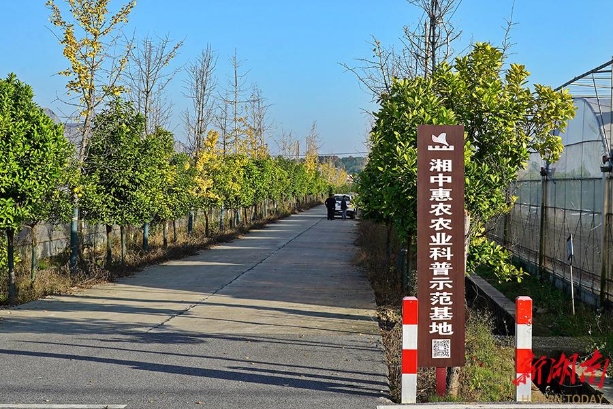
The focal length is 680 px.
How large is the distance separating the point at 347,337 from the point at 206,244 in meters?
17.4

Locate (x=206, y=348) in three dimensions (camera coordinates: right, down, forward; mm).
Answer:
(-1365, 1971, 9320)

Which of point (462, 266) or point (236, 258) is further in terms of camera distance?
point (236, 258)

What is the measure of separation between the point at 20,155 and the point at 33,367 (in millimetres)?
5061

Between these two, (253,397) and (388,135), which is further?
(388,135)

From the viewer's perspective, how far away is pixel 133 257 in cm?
2014

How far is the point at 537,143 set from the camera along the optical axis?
9180mm

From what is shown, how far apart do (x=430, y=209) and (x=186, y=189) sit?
1880 cm

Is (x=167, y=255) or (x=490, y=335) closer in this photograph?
(x=490, y=335)

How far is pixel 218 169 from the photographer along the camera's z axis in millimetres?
30469

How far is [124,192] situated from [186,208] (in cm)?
737

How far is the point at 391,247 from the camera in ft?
63.6

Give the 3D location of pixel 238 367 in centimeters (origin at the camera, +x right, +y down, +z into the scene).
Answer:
(-82, 197, 824)

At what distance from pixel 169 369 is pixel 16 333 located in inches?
138

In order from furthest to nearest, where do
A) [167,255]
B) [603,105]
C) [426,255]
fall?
[167,255], [603,105], [426,255]

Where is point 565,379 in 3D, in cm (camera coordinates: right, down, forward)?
(339, 229, 892)

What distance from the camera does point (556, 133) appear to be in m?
17.8

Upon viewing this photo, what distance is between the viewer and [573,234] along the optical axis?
14938 mm

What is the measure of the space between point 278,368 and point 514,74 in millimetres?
4903

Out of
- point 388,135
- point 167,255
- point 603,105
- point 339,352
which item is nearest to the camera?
point 339,352

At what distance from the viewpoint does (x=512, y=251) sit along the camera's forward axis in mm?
20891

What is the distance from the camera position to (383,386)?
7398mm

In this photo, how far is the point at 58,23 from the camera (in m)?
16.1
